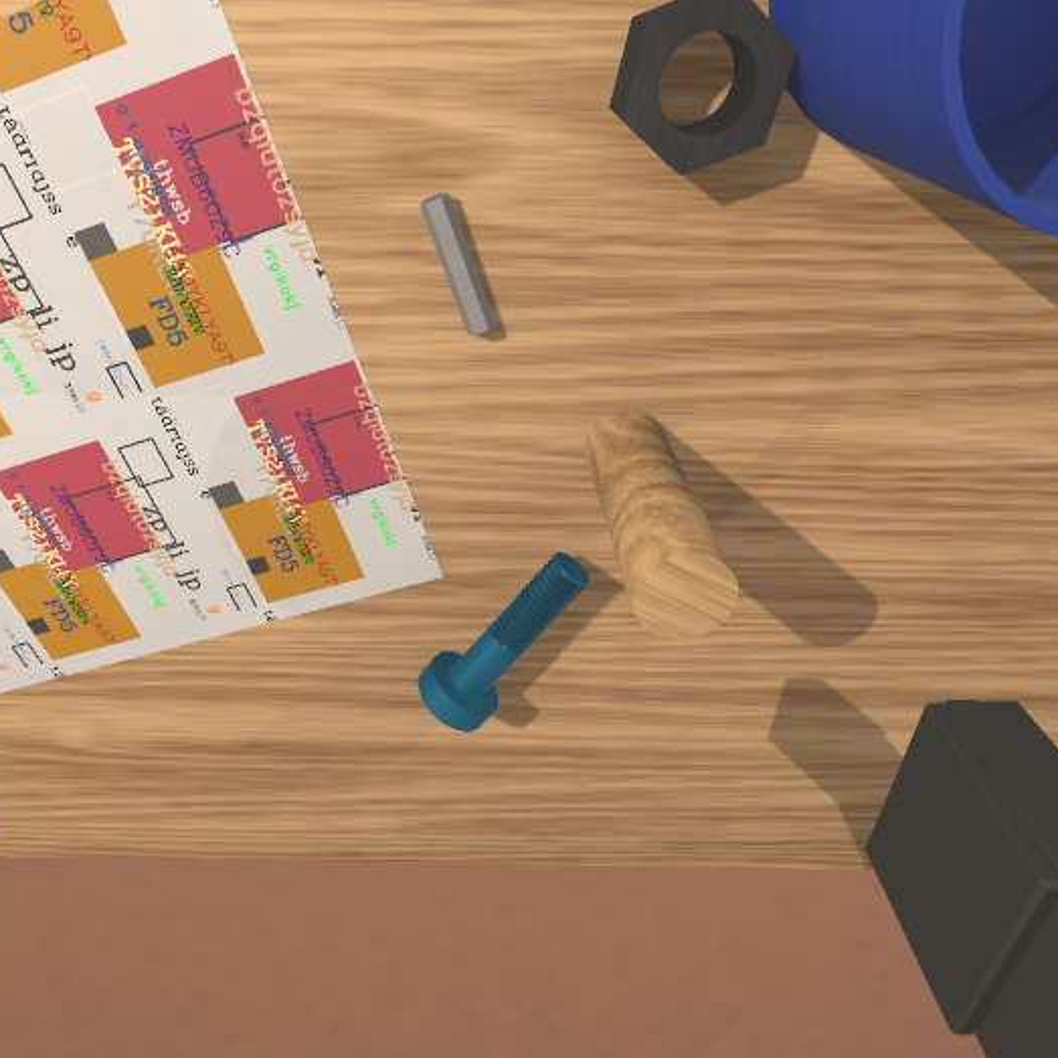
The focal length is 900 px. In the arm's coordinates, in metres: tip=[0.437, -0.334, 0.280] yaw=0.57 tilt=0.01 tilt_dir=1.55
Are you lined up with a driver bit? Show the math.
Driver bit: at (458, 263)
Going straight down, the gripper lands at: (429, 260)
Error right in the picture ~ 0.008 m
Error up in the picture ~ 0.001 m
Picture right, in the arm's axes = (cos(yaw), sin(yaw)) = (cos(0.57), sin(0.57)) = (0.842, 0.540)
Picture up, in the arm's axes = (-sin(yaw), cos(yaw)) = (-0.540, 0.842)
Move = error right * picture right + error up * picture up = 0.008 * (0.842, 0.540) + 0.001 * (-0.540, 0.842) = (0.006, 0.005) m
Target = tip + move = (0.437, -0.334) + (0.006, 0.005) = (0.443, -0.329) m
Distance to move = sqrt(0.006**2 + 0.005**2) = 0.008 m
Lined up (within 0.02 m)? 0.008 < 0.02, so yes
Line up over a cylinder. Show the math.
Cylinder: at (658, 529)
Going straight down, the gripper lands at: (429, 260)
Error right in the picture ~ 0.060 m
Error up in the picture ~ -0.051 m
Picture right, in the arm's axes = (cos(yaw), sin(yaw)) = (cos(0.57), sin(0.57)) = (0.842, 0.540)
Picture up, in the arm's axes = (-sin(yaw), cos(yaw)) = (-0.540, 0.842)
Move = error right * picture right + error up * picture up = 0.060 * (0.842, 0.540) + (-0.051) * (-0.540, 0.842) = (0.078, -0.011) m
Target = tip + move = (0.437, -0.334) + (0.078, -0.011) = (0.515, -0.345) m
Distance to move = sqrt(0.078**2 + (-0.011)**2) = 0.079 m
Lined up already (within 0.02 m)? 0.079 >= 0.02, so no
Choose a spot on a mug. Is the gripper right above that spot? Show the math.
Mug: at (1018, 83)
Going straight down, the gripper lands at: (429, 260)
Error right in the picture ~ 0.156 m
Error up in the picture ~ 0.049 m
Picture right, in the arm's axes = (cos(yaw), sin(yaw)) = (cos(0.57), sin(0.57)) = (0.842, 0.540)
Picture up, in the arm's axes = (-sin(yaw), cos(yaw)) = (-0.540, 0.842)
Move = error right * picture right + error up * picture up = 0.156 * (0.842, 0.540) + 0.049 * (-0.540, 0.842) = (0.105, 0.125) m
Target = tip + move = (0.437, -0.334) + (0.105, 0.125) = (0.542, -0.209) m
Distance to move = sqrt(0.105**2 + 0.125**2) = 0.163 m
Lined up (within 0.02 m)? 0.163 >= 0.02, so no
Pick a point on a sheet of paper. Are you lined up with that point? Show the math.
Sheet of paper: at (21, 367)
Going straight down, the gripper lands at: (429, 260)
Error right in the picture ~ -0.132 m
Error up in the picture ~ -0.035 m
Picture right, in the arm's axes = (cos(yaw), sin(yaw)) = (cos(0.57), sin(0.57)) = (0.842, 0.540)
Picture up, in the arm's axes = (-sin(yaw), cos(yaw)) = (-0.540, 0.842)
Move = error right * picture right + error up * picture up = -0.132 * (0.842, 0.540) + (-0.035) * (-0.540, 0.842) = (-0.092, -0.101) m
Target = tip + move = (0.437, -0.334) + (-0.092, -0.101) = (0.345, -0.435) m
Distance to move = sqrt((-0.092)**2 + (-0.101)**2) = 0.137 m
Lined up (within 0.02 m)? 0.137 >= 0.02, so no
